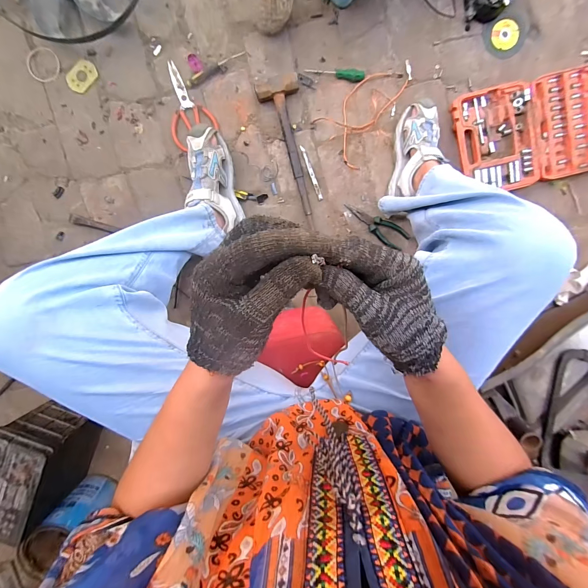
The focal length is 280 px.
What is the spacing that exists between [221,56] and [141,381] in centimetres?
74.1

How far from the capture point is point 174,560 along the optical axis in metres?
0.199

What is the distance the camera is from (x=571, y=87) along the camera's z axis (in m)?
0.694

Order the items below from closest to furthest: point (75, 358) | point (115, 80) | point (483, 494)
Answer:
point (483, 494), point (75, 358), point (115, 80)

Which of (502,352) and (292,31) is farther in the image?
(292,31)

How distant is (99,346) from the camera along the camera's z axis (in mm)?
331

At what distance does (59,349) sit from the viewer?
1.031 feet

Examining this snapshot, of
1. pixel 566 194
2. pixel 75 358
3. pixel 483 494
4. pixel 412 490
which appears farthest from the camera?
pixel 566 194

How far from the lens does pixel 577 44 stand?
705 millimetres

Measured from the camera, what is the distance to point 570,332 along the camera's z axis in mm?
708

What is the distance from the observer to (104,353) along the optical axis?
0.334m

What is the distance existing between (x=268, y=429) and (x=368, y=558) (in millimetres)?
204

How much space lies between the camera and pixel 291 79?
2.150ft

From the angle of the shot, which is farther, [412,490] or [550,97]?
[550,97]

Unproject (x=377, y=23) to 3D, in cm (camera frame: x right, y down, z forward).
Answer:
(20.0, -64.7, 67.9)

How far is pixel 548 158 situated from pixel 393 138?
15.54 inches

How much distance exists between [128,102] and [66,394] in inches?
26.30

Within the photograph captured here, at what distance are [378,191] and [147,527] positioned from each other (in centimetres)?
75.6

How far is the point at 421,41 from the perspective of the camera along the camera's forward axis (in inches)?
27.04

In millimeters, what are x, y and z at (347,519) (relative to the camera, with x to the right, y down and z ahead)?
(43, 180, 227)

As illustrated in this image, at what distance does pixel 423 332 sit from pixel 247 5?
83.6 cm

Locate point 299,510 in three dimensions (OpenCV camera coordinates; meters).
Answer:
(0.005, 0.182, 0.238)

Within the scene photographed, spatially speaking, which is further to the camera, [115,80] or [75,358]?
[115,80]
